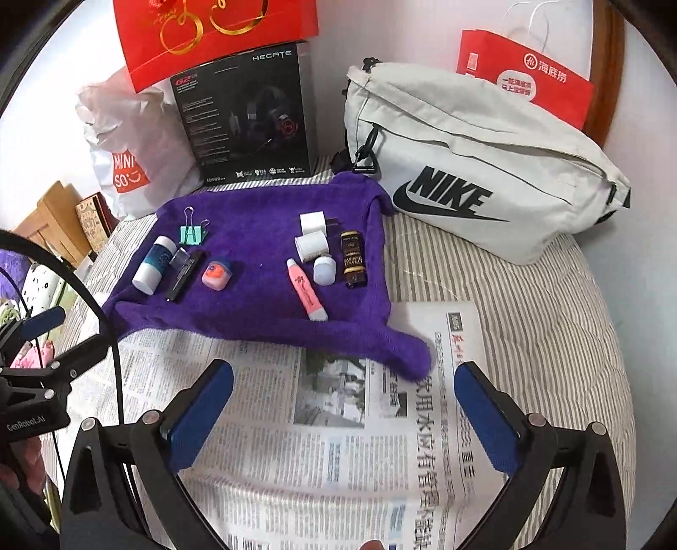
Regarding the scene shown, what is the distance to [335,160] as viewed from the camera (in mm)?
414

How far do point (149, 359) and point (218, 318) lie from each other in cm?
12.1

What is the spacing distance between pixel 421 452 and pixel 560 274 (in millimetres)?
310

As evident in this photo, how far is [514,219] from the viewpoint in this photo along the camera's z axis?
9.42 inches

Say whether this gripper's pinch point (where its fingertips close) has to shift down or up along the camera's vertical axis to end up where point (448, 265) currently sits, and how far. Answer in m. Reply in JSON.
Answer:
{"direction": "up", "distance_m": 0.063}

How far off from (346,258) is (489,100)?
268 millimetres

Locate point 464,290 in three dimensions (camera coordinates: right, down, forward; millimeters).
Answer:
(135, 3, 270)

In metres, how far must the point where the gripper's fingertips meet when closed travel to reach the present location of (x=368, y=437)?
0.107

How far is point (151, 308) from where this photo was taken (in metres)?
0.229

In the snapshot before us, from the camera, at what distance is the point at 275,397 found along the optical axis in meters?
0.213

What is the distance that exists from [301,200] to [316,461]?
308 millimetres

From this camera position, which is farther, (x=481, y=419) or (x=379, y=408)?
(x=379, y=408)

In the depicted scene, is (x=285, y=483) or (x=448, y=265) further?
(x=448, y=265)

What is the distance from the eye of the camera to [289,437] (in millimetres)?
190

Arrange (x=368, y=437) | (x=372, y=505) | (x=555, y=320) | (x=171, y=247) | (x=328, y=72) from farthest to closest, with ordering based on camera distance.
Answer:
(x=328, y=72), (x=171, y=247), (x=555, y=320), (x=368, y=437), (x=372, y=505)

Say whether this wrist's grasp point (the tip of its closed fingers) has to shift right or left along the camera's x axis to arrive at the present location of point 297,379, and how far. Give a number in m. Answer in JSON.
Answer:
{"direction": "left", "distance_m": 0.043}

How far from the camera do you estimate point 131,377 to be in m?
0.214

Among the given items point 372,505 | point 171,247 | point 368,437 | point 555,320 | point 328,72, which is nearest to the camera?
point 372,505

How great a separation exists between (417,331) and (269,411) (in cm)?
15.5

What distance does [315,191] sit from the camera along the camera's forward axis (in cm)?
33.2

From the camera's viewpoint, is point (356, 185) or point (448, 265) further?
point (356, 185)

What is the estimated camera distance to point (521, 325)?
9.39 inches

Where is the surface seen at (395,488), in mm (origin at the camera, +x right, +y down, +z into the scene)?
(40, 156, 155)

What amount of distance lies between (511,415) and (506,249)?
273 mm

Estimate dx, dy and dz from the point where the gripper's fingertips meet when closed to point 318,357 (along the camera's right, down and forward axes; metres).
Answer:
(-0.025, 0.028, 0.105)

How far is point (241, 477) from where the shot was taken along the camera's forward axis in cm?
16.4

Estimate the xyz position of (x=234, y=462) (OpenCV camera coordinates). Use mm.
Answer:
(-95, 151, 173)
